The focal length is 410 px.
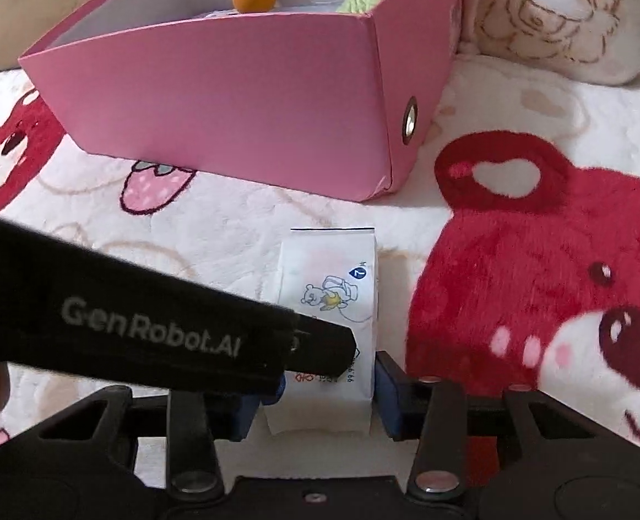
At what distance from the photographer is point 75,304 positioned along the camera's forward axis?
0.052 meters

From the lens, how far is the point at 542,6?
226 millimetres

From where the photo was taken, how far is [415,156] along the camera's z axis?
219 millimetres

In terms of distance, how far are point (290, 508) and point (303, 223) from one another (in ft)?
0.561

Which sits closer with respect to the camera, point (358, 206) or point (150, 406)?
point (150, 406)

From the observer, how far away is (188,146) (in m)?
0.238

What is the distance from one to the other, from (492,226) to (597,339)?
0.241 ft

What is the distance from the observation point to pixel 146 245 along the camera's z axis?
227 millimetres

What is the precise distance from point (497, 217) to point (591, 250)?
5.1 centimetres

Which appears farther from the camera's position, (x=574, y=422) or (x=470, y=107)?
(x=470, y=107)

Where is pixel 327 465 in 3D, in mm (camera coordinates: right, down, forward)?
(3, 75, 138)

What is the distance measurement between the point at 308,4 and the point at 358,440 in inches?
13.89

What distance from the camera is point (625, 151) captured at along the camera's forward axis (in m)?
0.195

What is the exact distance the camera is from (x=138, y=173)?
10.69 inches

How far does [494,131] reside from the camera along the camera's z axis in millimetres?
225

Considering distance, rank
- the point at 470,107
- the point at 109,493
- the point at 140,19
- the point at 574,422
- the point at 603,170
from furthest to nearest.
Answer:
the point at 140,19
the point at 470,107
the point at 603,170
the point at 574,422
the point at 109,493

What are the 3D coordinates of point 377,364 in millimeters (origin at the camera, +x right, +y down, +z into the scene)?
(19, 34, 132)
